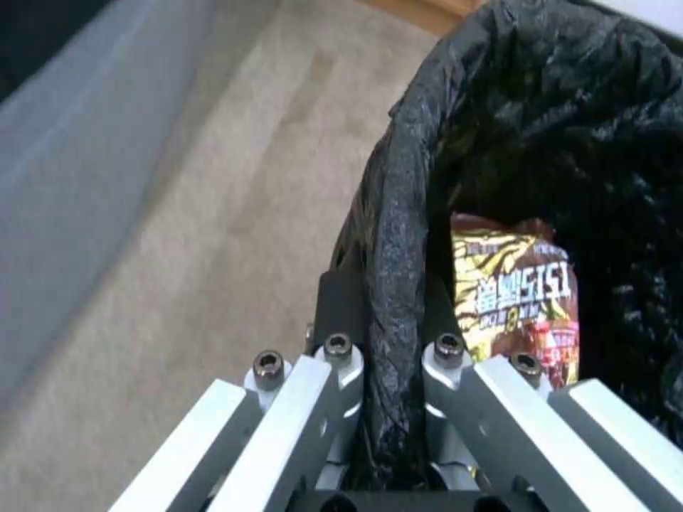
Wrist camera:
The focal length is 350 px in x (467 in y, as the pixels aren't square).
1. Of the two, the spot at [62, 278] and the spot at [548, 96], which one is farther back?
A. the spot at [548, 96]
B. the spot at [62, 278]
B. the spot at [62, 278]
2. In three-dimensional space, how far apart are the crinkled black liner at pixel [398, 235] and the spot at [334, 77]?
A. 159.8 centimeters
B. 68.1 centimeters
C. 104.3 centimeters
B. 68.1 centimeters
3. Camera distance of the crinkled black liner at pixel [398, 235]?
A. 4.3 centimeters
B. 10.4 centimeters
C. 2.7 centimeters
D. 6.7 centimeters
B. 10.4 centimeters
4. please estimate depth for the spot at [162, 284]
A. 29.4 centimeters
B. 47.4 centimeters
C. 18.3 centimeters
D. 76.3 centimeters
B. 47.4 centimeters
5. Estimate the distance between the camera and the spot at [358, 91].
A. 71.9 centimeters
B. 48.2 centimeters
A. 71.9 centimeters
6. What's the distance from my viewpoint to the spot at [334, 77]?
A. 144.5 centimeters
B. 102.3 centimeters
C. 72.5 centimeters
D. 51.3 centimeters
C. 72.5 centimeters
